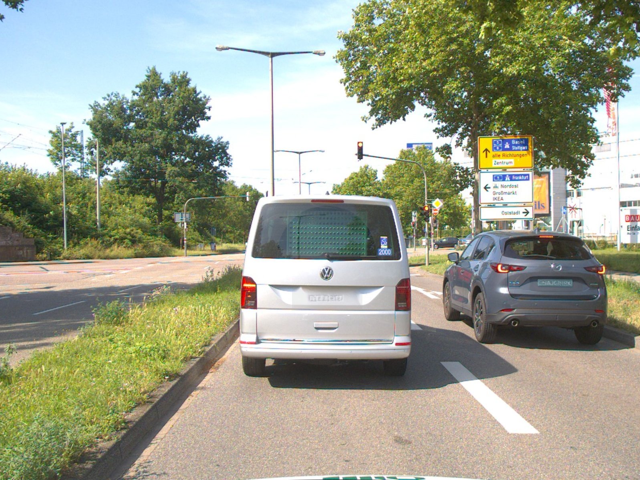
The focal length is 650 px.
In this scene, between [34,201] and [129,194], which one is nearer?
[34,201]

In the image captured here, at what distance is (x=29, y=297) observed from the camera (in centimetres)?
1991

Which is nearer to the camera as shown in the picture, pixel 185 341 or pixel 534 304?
pixel 185 341

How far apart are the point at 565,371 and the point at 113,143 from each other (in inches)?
2935

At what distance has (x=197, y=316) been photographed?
989cm

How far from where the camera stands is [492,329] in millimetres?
9239

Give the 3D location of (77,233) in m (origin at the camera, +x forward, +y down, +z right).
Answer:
(54.00, -0.49, -20.04)

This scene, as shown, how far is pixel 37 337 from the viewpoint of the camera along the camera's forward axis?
10837 mm

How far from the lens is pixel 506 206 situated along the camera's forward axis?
2325 centimetres

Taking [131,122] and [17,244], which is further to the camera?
[131,122]

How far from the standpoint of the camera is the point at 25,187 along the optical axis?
5279cm

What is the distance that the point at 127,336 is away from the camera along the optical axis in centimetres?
776

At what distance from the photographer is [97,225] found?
57476mm

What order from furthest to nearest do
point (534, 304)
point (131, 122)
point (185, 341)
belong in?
point (131, 122)
point (534, 304)
point (185, 341)

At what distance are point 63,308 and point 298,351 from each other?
11013mm

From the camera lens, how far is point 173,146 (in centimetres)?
7593

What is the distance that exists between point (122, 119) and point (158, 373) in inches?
2992

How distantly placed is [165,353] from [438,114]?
64.5ft

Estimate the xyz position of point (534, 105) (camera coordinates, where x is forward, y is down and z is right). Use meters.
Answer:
(26.11, -5.25, 8.78)

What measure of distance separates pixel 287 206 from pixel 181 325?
10.6 ft

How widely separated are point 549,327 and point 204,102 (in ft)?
244

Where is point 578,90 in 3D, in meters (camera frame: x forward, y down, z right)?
(22.90, -5.12, 9.27)

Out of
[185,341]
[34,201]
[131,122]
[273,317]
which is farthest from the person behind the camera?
[131,122]
